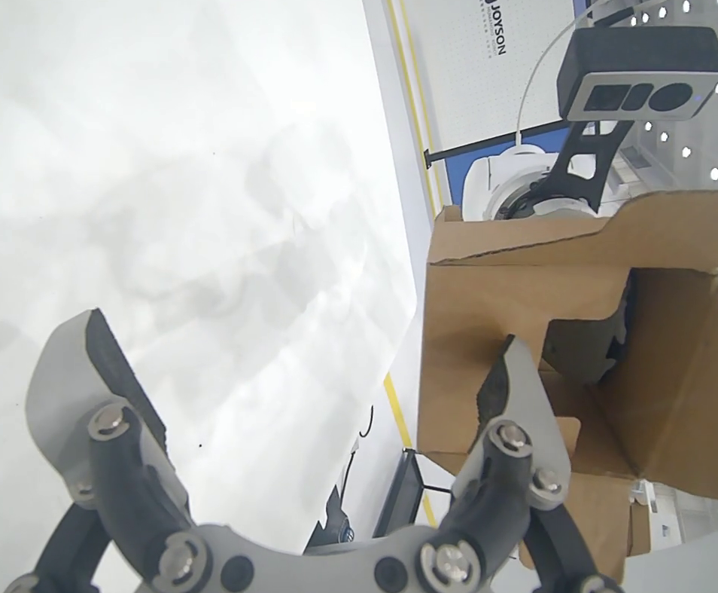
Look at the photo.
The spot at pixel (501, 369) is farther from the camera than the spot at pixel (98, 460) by 5.1 centimetres.
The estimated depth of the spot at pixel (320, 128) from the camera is 42.8 centimetres.
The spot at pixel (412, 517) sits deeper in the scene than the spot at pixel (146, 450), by 209.2 centimetres.
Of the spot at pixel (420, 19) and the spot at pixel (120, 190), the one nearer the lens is the spot at pixel (120, 190).
